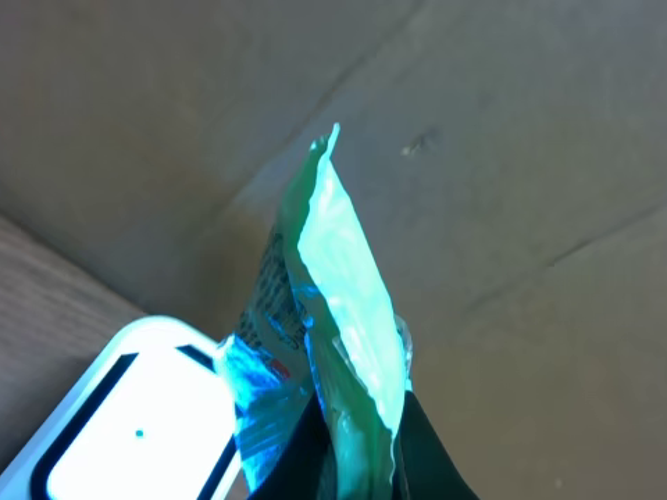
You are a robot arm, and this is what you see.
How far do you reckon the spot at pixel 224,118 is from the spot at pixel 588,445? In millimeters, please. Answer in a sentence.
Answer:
The distance from the spot at pixel 224,118 to the spot at pixel 588,445 is 329 mm.
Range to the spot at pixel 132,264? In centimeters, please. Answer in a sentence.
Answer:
The camera sees the spot at pixel 132,264 at a depth of 31.5 cm.
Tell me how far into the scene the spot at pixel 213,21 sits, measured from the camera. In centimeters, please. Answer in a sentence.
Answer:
In this image, the depth of the spot at pixel 213,21 is roughly 21.1 cm.
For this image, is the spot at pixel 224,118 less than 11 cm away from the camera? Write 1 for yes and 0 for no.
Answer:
0
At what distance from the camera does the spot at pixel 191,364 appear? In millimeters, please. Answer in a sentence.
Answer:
The spot at pixel 191,364 appears at a camera distance of 229 mm.
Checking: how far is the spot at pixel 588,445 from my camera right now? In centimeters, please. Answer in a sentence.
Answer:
The camera is separated from the spot at pixel 588,445 by 31.1 cm.
